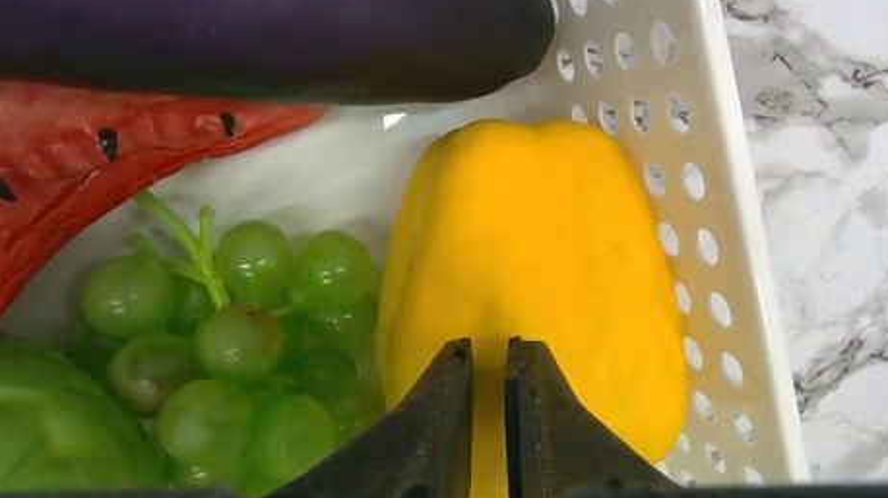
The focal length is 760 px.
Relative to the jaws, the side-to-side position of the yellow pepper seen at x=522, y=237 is 0.4 cm to the right.
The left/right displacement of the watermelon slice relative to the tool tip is 9.2 cm to the left.
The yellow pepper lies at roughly 15.9 cm from the camera.
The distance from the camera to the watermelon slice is 14.3 cm.
